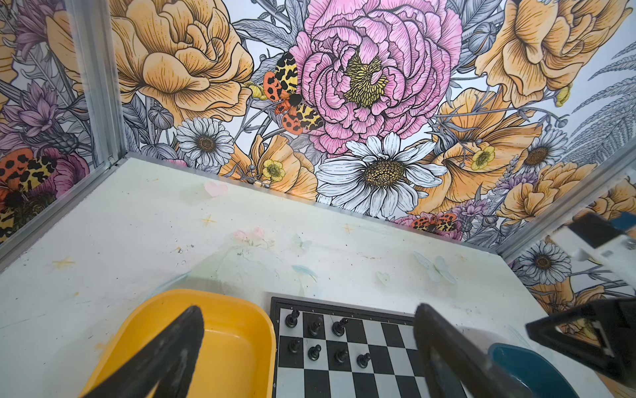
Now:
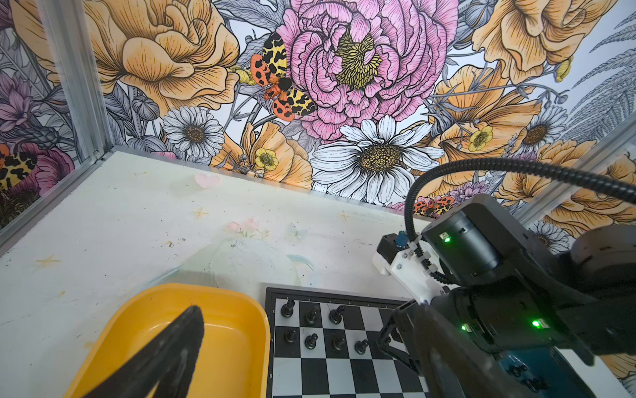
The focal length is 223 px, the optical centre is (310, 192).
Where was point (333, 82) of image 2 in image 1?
[341, 99]
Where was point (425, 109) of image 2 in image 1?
[429, 128]
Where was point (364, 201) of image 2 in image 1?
[367, 214]
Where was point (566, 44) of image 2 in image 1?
[566, 71]
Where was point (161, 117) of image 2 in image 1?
[175, 126]
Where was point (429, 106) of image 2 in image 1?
[433, 125]
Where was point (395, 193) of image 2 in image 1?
[398, 208]
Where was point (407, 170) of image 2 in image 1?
[411, 186]
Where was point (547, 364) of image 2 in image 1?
[546, 384]
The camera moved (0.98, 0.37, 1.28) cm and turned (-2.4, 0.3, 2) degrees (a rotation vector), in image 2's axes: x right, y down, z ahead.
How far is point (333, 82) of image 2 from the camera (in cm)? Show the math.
Same point in image 1: (341, 99)
Lens distortion: small, but non-square pixels can throw off triangulation
Depth ≈ 46.4 cm
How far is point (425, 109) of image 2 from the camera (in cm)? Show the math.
Same point in image 1: (429, 128)
Lens distortion: small
Without the rotation = (429, 128) rotated by (2.4, -0.3, -2) degrees = (427, 114)
Shift in y = 114 - 109 = 5 px, too small to triangulate
Depth ≈ 51.4 cm
